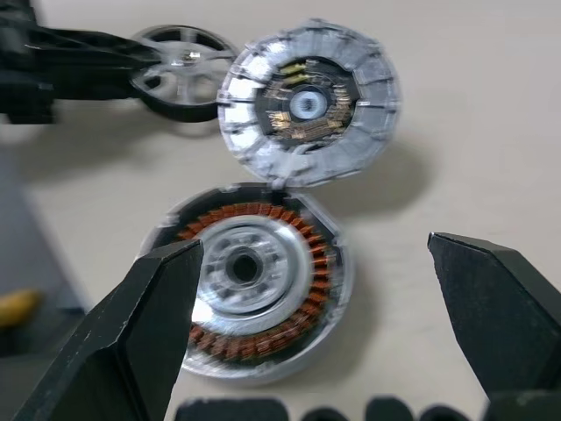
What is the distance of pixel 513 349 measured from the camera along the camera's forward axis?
67mm

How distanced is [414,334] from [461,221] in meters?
0.069

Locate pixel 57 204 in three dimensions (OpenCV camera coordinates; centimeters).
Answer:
(-13.8, -0.4, 21.2)

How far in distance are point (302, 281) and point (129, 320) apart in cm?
9.5

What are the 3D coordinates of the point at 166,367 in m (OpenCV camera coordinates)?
(-0.024, 0.033, 0.073)

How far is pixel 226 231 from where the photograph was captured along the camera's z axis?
16.4 cm

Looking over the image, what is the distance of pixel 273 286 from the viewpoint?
14.6 centimetres

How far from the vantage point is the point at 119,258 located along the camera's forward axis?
0.615ft

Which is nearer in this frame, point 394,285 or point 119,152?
point 394,285

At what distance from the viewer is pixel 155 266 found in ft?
0.243

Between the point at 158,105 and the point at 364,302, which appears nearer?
the point at 364,302

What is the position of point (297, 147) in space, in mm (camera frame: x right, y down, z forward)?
(10, -33, 178)

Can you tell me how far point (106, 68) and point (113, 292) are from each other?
0.621ft

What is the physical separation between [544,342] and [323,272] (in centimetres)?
9.6

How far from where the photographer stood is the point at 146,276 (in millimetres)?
71

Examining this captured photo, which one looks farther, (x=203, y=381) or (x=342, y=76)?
(x=342, y=76)

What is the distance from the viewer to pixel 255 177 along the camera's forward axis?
0.211 metres

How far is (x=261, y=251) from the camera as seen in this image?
0.511 ft

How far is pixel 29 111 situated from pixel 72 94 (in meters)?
0.027

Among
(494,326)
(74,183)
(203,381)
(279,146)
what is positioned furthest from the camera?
(74,183)

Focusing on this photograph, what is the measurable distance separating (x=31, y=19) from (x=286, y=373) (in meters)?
0.233

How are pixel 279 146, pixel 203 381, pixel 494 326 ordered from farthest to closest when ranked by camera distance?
1. pixel 279 146
2. pixel 203 381
3. pixel 494 326

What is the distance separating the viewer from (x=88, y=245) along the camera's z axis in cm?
19.4
